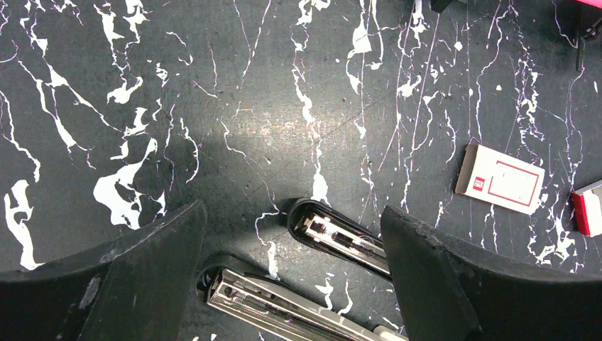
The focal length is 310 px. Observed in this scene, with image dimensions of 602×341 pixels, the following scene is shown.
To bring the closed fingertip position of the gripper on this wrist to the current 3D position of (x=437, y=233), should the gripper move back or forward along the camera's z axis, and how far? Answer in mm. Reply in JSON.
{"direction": "back", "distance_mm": 45}

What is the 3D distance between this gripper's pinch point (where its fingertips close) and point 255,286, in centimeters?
6.4

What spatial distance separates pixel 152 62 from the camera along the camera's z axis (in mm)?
184

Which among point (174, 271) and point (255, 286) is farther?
point (255, 286)

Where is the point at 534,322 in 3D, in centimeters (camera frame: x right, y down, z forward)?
(4.3, 2.7, 5.5)

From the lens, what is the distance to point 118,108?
0.181 metres

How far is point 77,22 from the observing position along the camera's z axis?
174 millimetres

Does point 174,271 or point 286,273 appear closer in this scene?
point 174,271

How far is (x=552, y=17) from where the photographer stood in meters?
0.248

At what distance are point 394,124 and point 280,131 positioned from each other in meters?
0.084

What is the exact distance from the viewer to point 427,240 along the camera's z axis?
97 mm

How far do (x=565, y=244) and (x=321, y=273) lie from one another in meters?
0.226

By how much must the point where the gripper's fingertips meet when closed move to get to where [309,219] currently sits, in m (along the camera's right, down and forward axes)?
(0.011, 0.010, 0.036)

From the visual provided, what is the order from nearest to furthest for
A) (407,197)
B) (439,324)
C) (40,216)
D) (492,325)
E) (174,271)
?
(492,325)
(439,324)
(174,271)
(40,216)
(407,197)

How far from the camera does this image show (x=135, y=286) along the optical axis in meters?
0.087

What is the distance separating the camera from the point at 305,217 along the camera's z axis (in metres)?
0.185

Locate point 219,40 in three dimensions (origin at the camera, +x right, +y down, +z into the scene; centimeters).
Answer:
(-4.8, -8.3, 19.2)

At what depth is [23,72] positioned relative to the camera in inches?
6.66

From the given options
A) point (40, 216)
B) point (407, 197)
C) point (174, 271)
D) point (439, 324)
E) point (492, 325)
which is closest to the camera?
point (492, 325)

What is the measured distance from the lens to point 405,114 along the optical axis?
0.224 metres

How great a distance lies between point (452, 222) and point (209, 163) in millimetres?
189

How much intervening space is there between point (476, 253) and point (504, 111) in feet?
0.686

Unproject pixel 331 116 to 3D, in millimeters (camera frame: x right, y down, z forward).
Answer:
(25, -39, 211)

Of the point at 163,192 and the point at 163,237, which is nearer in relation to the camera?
the point at 163,237

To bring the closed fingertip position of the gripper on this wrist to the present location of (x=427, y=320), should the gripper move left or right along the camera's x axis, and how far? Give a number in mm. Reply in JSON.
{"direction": "right", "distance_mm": 44}

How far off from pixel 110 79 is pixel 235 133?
0.079 meters

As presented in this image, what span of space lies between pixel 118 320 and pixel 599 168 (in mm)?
373
